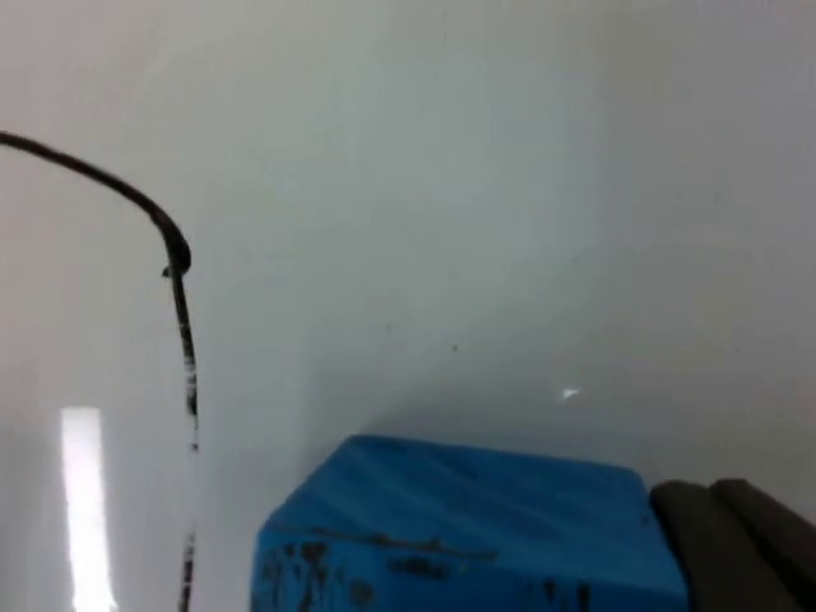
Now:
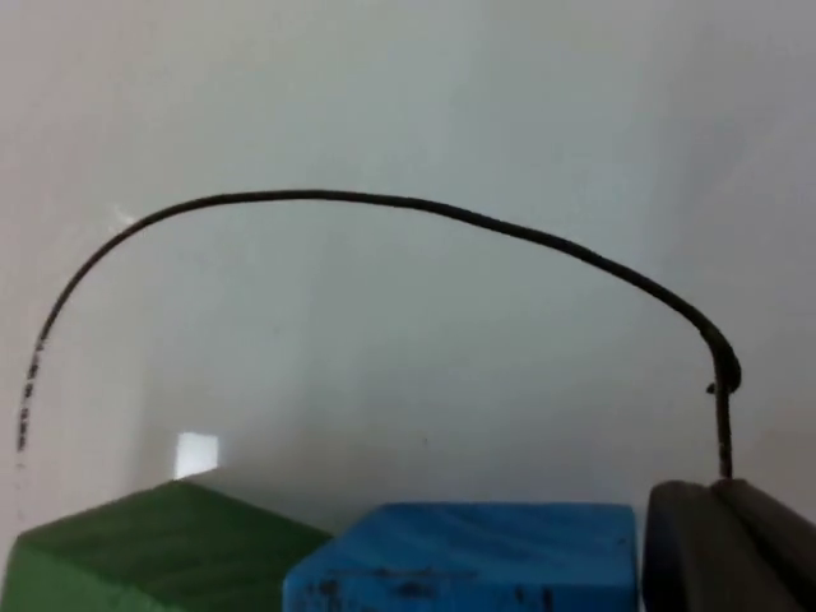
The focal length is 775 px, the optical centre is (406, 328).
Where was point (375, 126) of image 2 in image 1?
out of view
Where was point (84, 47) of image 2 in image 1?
out of view
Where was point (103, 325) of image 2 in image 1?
out of view
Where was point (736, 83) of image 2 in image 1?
out of view
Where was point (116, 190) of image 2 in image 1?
out of view
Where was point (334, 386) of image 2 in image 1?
out of view
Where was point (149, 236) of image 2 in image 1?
out of view
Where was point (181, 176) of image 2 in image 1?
out of view
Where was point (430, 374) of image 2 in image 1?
out of view
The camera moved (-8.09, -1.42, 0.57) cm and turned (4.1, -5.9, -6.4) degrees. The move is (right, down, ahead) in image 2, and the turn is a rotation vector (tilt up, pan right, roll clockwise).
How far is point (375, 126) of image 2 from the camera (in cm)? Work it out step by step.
Same point in image 1: out of view, so can't triangulate
Estimated depth ~ 16.1 cm
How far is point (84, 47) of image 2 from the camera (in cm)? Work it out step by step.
Same point in image 1: out of view, so can't triangulate
Estimated depth ~ 18.1 cm
